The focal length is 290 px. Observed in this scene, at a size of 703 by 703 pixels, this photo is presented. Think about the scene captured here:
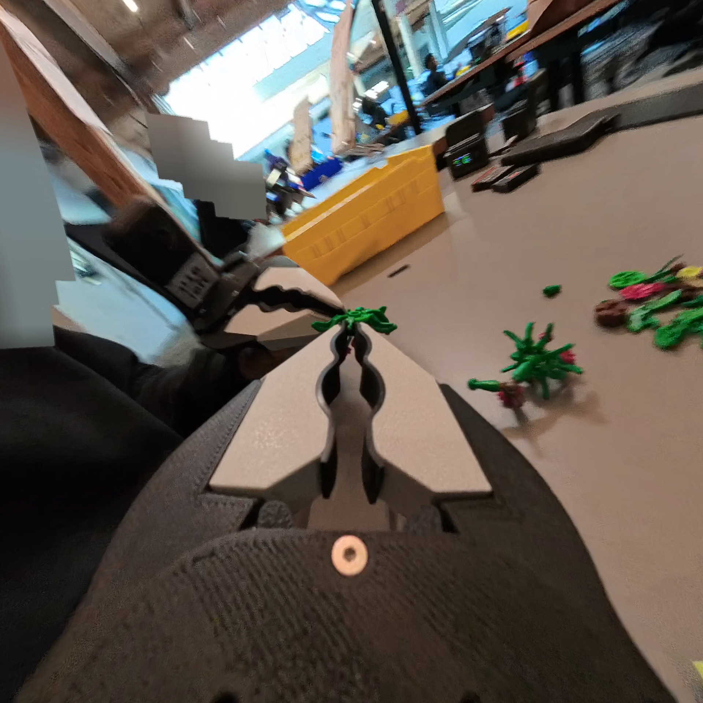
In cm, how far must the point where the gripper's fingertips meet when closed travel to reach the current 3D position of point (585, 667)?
13.0

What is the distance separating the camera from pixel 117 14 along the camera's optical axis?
3811 mm

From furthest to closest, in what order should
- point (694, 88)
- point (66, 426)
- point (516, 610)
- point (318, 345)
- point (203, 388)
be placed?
point (694, 88), point (203, 388), point (66, 426), point (318, 345), point (516, 610)

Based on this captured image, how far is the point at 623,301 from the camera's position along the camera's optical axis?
19.9 cm

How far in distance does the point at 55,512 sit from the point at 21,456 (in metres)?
0.041

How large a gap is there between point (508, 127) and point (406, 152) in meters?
0.241

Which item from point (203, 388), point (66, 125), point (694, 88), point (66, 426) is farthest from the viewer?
point (66, 125)

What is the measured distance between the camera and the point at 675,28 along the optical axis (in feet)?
4.362

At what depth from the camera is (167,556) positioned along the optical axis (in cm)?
5.3

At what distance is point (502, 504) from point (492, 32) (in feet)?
10.986

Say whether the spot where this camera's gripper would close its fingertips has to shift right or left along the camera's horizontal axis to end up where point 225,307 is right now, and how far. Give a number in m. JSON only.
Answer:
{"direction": "left", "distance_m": 0.097}

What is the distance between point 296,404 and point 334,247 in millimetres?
448

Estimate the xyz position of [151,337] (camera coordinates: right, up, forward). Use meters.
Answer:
(-2.981, 0.215, 4.394)

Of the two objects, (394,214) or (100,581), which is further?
(394,214)

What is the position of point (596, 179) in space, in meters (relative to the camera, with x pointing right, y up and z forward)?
(0.280, 0.196, 0.337)

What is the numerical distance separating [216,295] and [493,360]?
22.8 centimetres

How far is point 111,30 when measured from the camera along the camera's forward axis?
3.961 meters

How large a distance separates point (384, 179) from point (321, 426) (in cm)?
47.9

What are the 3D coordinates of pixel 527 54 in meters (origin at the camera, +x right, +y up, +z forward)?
(1.015, 1.716, 1.701)

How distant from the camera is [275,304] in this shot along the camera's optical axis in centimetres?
21.8

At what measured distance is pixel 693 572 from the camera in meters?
0.103

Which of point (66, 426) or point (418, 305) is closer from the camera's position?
point (66, 426)

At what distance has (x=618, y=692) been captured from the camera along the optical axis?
3.7 centimetres

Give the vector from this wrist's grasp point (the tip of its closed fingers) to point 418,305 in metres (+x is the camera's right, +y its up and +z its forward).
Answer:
(0.074, 0.036, 0.174)

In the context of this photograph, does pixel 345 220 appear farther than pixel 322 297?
Yes

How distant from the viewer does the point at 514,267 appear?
11.47 inches

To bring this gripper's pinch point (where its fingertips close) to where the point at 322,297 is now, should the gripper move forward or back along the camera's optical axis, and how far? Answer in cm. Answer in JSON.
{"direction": "forward", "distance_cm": 2.0}
